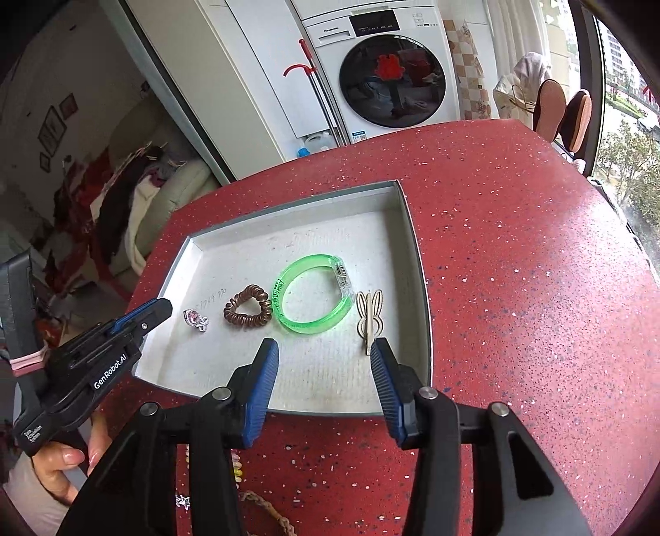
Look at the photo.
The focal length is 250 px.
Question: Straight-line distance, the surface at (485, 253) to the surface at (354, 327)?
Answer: Straight line: 0.135m.

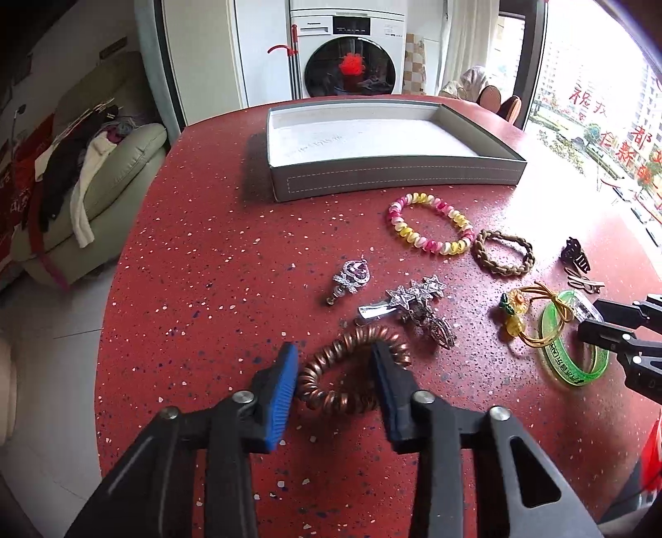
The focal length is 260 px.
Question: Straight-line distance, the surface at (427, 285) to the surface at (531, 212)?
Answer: Straight line: 0.186m.

